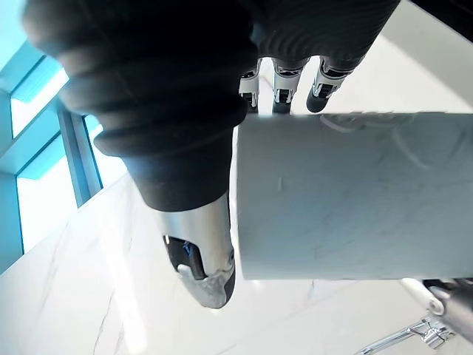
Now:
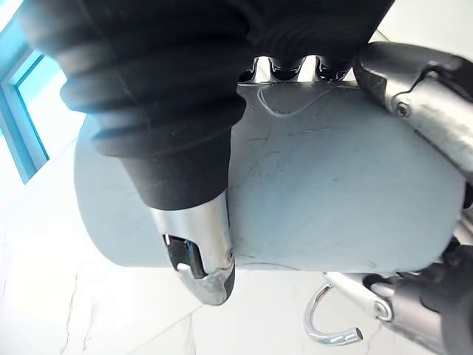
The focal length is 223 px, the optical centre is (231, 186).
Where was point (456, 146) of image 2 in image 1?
out of view
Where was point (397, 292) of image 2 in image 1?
moved
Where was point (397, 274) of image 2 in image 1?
moved
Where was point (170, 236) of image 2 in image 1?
on the gripper
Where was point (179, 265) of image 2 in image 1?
on the gripper
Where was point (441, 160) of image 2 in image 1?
out of view
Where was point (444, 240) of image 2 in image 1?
out of view
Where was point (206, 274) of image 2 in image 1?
on the gripper
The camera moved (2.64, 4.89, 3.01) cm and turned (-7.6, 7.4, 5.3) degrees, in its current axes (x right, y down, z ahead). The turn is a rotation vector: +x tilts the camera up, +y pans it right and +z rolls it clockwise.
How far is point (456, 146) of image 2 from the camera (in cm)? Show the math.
Match in image 1: out of view, so can't triangulate
Estimated depth ≈ 7.1 cm
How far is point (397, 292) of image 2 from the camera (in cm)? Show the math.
Match in image 1: it moved, so can't triangulate
Estimated depth ≈ 8.7 cm
